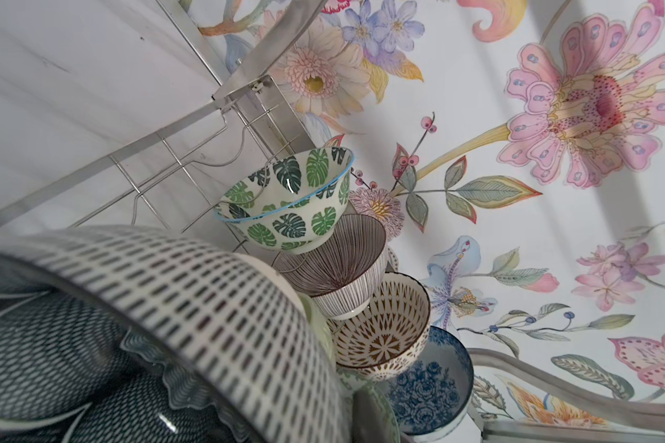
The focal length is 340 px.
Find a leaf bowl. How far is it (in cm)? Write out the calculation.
Pixel: (285, 216)
Endpoints: (235, 230), (349, 182)
Size in pixels = sqrt((349 - 235)**2 + (230 - 182)**2) = 124 px
True size ~ 9.1 cm
Depth = focal length * true size / size in pixels = 340 * 9.1 / 124 = 25.0 cm
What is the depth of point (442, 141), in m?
0.379
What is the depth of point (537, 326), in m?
0.477
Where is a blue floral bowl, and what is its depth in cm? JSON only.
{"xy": [426, 392], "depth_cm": 36.9}
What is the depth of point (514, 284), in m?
0.453
